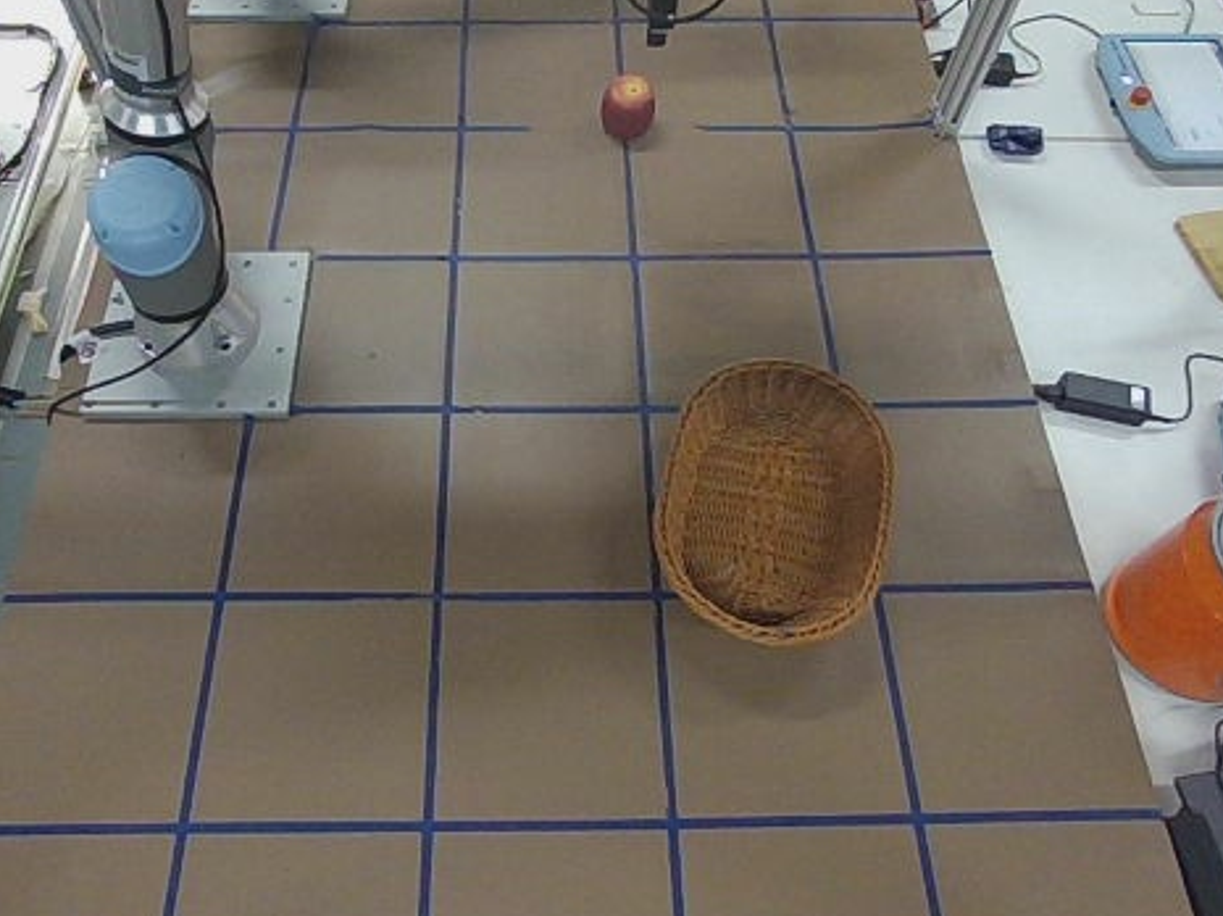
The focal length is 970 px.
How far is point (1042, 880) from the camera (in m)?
0.915
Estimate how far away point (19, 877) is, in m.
0.923
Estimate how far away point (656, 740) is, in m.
0.982
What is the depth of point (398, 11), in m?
1.557
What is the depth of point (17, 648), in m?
1.033
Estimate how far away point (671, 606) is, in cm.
105.1
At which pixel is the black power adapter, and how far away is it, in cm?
(1082, 396), 125.3 cm
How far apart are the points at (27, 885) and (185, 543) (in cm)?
36.5
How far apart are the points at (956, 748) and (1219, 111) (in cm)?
117.4
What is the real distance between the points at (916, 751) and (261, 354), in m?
0.871
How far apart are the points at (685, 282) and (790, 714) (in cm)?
56.9
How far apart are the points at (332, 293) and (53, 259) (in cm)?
140.9
